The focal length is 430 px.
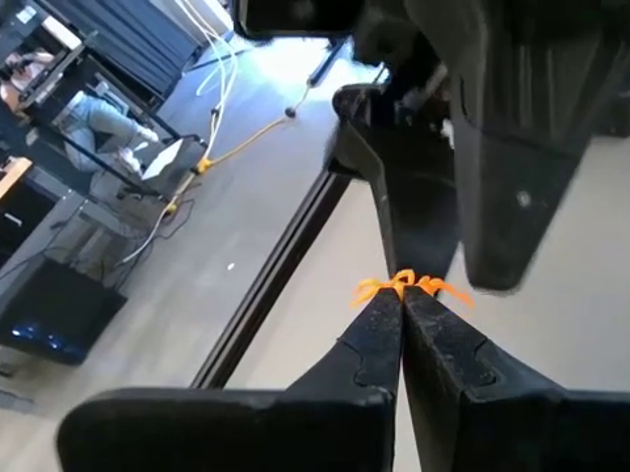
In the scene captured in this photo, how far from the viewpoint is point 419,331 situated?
84 millimetres

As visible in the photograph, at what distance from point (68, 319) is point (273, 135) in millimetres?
1561

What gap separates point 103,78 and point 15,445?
9.222ft

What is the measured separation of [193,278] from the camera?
2.28 meters

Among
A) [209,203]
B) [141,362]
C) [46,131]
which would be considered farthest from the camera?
[46,131]

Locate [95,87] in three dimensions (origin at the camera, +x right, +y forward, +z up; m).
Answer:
(-1.769, 3.599, 1.206)

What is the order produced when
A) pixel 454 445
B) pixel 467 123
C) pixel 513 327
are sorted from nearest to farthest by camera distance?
pixel 454 445 < pixel 467 123 < pixel 513 327

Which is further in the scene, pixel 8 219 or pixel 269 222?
pixel 8 219

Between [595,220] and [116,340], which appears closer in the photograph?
[595,220]

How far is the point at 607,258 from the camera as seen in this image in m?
0.24

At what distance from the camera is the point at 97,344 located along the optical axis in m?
2.50

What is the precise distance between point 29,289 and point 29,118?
3.883ft

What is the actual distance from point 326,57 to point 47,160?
6.369 ft

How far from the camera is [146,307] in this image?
7.929 ft

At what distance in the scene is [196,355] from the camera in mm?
1877

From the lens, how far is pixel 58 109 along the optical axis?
299.2 centimetres

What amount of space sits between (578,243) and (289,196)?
1940mm

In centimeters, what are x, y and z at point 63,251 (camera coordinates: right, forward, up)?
(-151.6, 270.7, -9.3)

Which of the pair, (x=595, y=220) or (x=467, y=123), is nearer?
(x=467, y=123)

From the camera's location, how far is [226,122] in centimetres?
329.8

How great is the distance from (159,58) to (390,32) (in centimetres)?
474.4

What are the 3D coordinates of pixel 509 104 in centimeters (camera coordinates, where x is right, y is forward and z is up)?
(4.4, 9.2, 3.0)

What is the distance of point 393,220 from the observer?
14.0 cm
